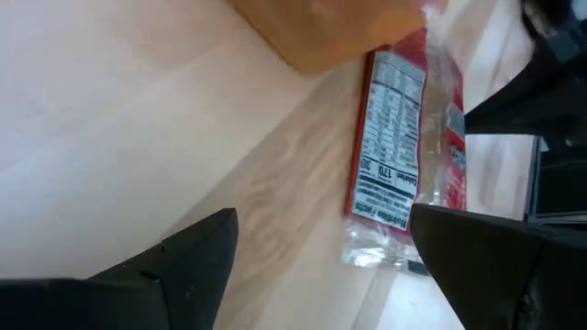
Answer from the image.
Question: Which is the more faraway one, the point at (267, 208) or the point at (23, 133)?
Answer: the point at (267, 208)

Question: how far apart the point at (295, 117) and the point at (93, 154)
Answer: 0.099 m

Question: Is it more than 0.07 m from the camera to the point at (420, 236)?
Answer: yes

